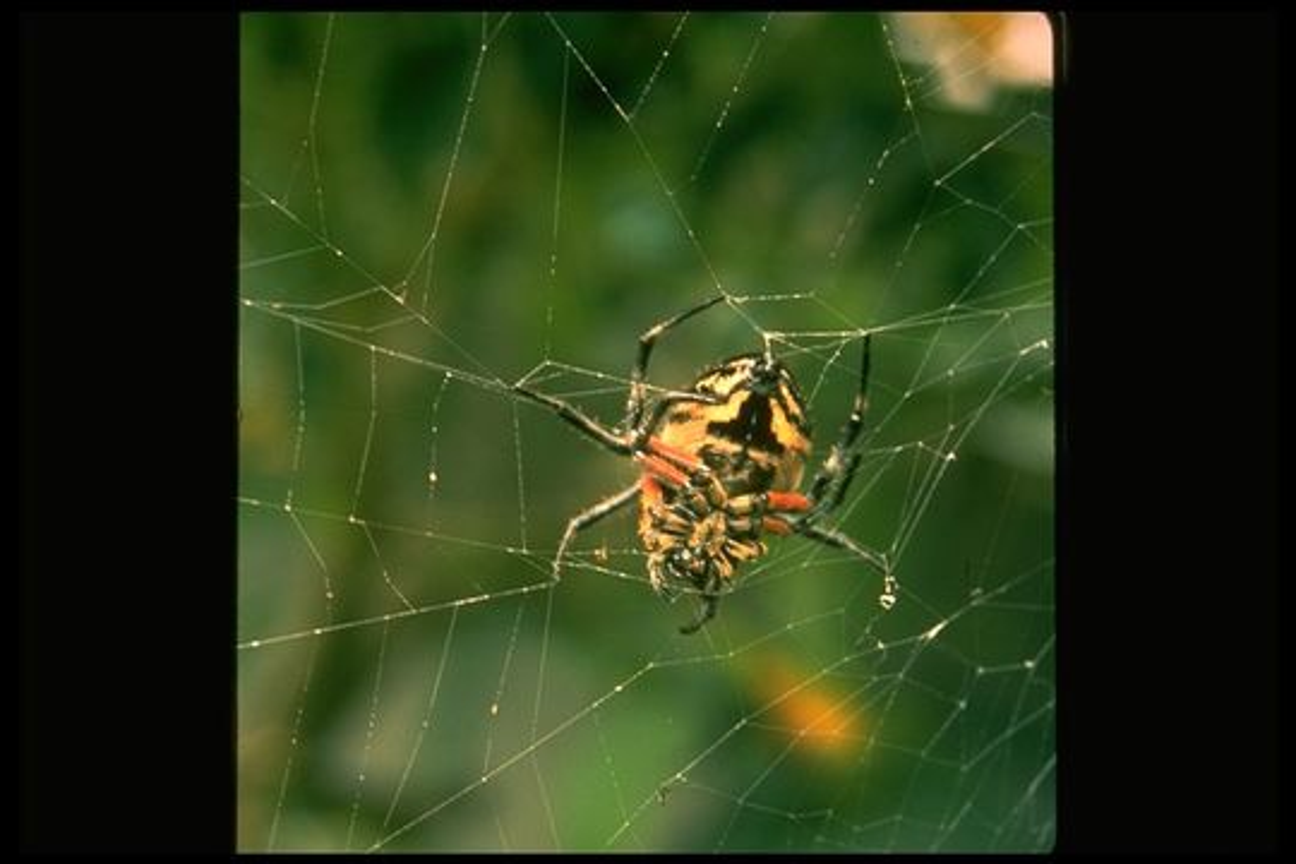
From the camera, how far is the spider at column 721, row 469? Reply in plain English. 160 mm or so.
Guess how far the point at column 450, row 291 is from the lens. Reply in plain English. 144 mm from the camera.
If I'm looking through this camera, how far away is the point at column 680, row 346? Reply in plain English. Roughly 153 mm.
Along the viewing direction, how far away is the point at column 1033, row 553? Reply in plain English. Close to 173 mm.
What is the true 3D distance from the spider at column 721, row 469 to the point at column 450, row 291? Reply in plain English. 28 mm
